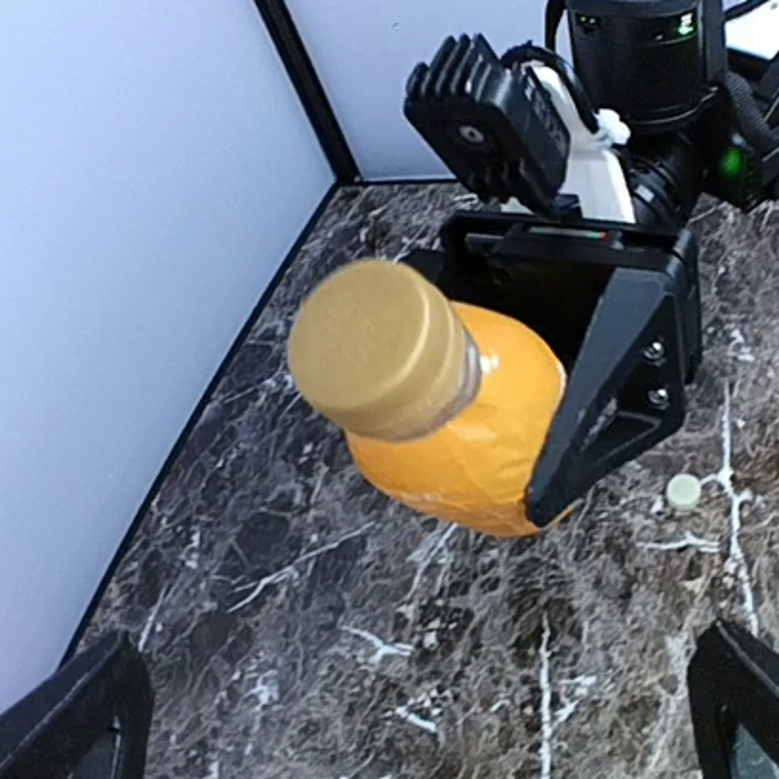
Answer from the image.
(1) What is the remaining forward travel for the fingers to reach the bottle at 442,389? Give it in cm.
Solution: about 6.7 centimetres
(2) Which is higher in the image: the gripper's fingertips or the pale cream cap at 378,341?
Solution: the pale cream cap at 378,341
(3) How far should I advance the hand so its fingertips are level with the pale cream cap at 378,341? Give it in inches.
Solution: about 2.8 inches
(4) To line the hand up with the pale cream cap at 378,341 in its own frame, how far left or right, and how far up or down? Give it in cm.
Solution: 0.9 centimetres to the left, then 2.4 centimetres up
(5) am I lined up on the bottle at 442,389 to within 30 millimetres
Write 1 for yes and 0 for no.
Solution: 1
